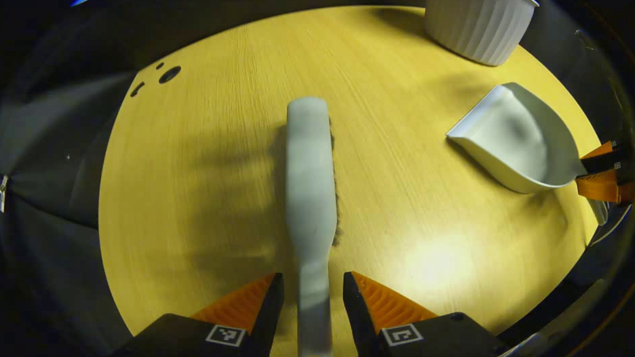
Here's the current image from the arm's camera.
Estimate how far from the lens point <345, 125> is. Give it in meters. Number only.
0.199
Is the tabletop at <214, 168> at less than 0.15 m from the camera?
no
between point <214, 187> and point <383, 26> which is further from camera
point <383, 26>
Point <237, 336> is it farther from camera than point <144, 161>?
no
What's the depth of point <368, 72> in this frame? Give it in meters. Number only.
0.220
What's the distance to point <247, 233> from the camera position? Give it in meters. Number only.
0.175
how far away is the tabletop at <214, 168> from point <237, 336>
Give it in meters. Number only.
0.176
